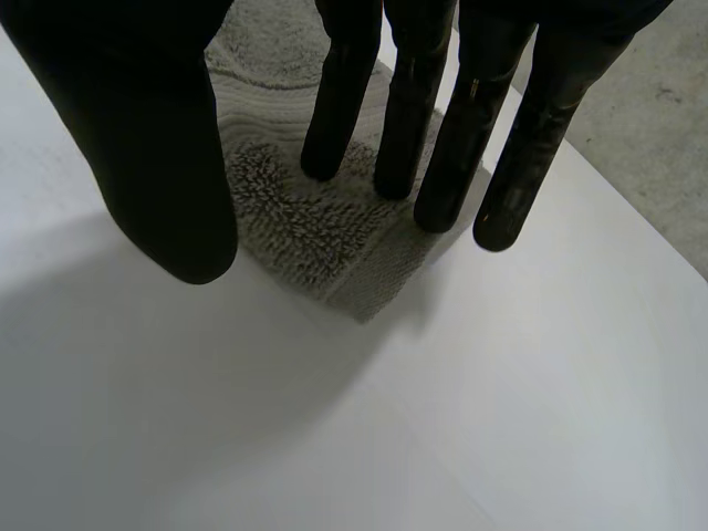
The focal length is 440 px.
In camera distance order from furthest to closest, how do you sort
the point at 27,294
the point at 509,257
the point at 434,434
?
the point at 509,257
the point at 434,434
the point at 27,294

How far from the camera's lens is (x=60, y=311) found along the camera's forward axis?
0.349 feet

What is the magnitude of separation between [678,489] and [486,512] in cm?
14.4

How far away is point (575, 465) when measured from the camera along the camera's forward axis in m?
0.18

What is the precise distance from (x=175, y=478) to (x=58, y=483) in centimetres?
2.3

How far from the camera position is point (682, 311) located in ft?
1.34

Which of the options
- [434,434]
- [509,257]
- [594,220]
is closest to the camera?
[434,434]

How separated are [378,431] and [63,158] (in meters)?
0.13

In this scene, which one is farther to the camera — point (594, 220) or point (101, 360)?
point (594, 220)

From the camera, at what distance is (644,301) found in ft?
1.18

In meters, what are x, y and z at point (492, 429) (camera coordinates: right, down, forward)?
(0.054, 0.064, 0.166)

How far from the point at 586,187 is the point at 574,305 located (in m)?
0.26

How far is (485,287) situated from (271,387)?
0.13 metres

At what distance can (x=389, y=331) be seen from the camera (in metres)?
0.16

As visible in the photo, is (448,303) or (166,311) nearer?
(166,311)

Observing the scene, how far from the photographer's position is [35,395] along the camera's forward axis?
0.10 metres

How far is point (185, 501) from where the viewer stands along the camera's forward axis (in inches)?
3.93

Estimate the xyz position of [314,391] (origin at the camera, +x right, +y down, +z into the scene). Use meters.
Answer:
(-0.011, 0.039, 0.132)

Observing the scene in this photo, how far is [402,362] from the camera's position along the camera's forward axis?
0.16 metres

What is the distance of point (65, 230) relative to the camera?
0.12 m

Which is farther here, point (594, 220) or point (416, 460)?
point (594, 220)

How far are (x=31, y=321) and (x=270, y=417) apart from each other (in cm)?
6.4

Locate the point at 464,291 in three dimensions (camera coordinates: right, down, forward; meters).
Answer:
(0.054, 0.014, 0.207)
